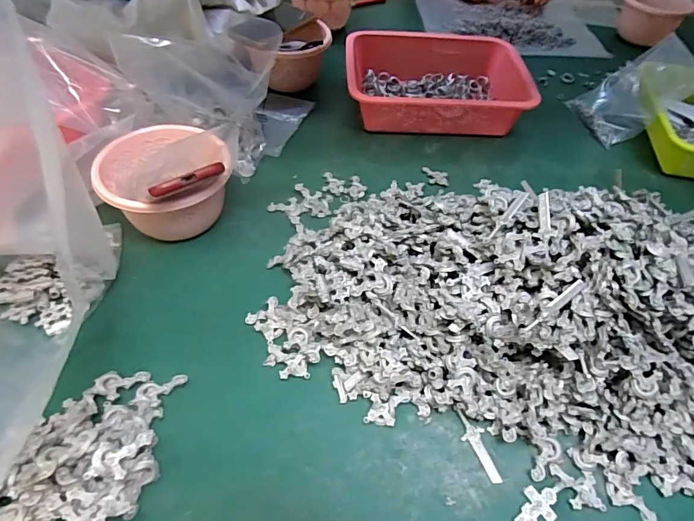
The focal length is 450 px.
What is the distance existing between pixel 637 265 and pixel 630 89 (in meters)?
0.525

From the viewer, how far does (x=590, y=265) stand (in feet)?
1.399

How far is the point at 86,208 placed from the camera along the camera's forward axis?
1.496ft

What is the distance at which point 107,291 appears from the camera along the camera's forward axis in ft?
1.685

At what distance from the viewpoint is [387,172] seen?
67.2 cm

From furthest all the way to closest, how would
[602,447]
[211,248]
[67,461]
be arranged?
[211,248]
[602,447]
[67,461]

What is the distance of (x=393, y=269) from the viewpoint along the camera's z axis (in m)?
0.495

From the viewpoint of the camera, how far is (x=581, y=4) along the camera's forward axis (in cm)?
109.0

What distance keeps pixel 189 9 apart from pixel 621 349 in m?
0.748

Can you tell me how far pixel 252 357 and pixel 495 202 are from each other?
30.8 cm

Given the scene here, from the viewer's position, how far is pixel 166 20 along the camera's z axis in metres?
0.700

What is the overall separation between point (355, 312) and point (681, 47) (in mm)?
757

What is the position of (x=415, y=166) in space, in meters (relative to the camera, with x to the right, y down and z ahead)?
(0.106, -0.143, 0.683)

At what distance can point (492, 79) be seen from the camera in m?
0.840

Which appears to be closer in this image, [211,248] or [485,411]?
[485,411]

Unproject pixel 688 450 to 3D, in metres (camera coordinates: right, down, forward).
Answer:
(0.317, 0.177, 0.400)

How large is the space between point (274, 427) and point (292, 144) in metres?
0.445

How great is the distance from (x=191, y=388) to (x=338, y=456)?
6.30 inches

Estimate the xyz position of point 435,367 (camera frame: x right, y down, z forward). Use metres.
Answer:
(0.088, 0.105, 0.440)

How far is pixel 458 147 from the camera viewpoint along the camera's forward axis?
2.368ft

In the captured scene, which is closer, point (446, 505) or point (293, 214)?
point (446, 505)

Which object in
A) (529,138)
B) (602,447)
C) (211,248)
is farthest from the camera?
(529,138)

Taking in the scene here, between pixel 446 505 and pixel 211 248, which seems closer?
pixel 446 505
